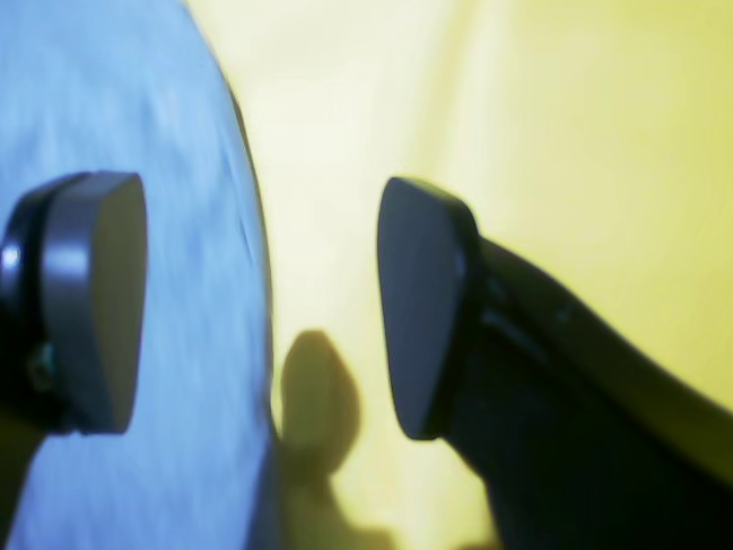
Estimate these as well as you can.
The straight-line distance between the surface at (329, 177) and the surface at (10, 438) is 17 centimetres.
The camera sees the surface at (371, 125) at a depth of 24 centimetres.
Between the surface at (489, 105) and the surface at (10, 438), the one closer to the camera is the surface at (10, 438).
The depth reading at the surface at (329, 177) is 24 centimetres.
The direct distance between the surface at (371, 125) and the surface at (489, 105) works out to 5 centimetres.
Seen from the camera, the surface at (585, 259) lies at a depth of 24 centimetres.
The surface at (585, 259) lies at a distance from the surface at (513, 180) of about 4 centimetres.
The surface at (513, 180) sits 24 centimetres from the camera.
